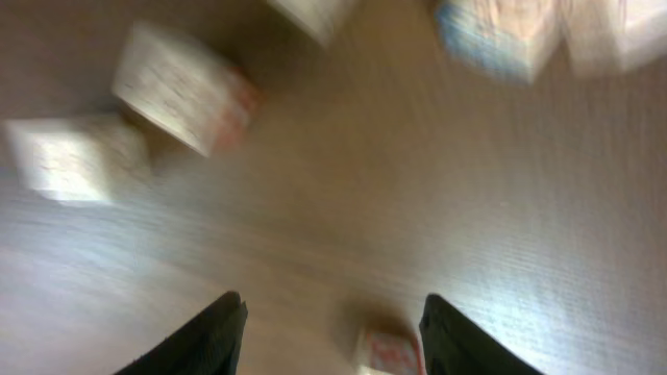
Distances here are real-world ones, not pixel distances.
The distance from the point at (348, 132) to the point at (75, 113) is 13.8 centimeters.
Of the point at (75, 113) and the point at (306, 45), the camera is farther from the point at (75, 113).
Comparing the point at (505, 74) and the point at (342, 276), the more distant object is the point at (342, 276).
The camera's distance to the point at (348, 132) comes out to 15.3 centimeters.
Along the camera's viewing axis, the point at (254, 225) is 17.3 centimeters out.
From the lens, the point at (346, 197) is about 16.2 centimeters away.
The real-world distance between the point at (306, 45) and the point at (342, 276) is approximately 11.2 centimeters.
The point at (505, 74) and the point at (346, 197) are 8.6 centimeters apart.
